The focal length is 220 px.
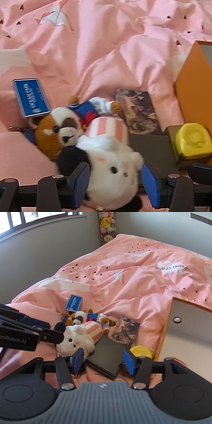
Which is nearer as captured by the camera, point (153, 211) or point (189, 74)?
point (153, 211)

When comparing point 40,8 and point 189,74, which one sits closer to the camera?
point 189,74

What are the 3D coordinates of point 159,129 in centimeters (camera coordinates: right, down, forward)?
(8.3, 3.6, 32.8)

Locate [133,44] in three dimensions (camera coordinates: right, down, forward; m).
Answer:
(0.055, -0.125, 0.427)

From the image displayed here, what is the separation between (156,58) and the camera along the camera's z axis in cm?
40.5

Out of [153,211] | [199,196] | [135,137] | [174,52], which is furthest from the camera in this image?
[174,52]

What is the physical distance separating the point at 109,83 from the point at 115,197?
0.20 m

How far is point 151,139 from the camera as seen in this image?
0.29m

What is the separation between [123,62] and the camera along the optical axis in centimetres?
40.0

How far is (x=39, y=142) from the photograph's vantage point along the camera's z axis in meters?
0.26

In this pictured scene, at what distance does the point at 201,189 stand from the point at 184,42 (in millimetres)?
423

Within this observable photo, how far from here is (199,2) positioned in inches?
26.01

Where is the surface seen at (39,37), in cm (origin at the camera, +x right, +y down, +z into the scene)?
(-13.4, -13.8, 40.8)

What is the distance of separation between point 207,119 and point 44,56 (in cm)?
29.3

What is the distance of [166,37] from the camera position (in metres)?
0.44

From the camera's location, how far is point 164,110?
0.37 metres

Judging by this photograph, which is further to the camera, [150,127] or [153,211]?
[150,127]

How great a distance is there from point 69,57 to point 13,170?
266 millimetres

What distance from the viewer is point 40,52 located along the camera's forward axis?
384 millimetres

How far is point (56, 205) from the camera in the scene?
7.5 centimetres

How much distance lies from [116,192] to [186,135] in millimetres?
139

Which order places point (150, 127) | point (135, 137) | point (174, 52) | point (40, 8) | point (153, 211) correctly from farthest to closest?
1. point (40, 8)
2. point (174, 52)
3. point (150, 127)
4. point (135, 137)
5. point (153, 211)

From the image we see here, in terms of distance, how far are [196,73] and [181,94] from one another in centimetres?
6.1
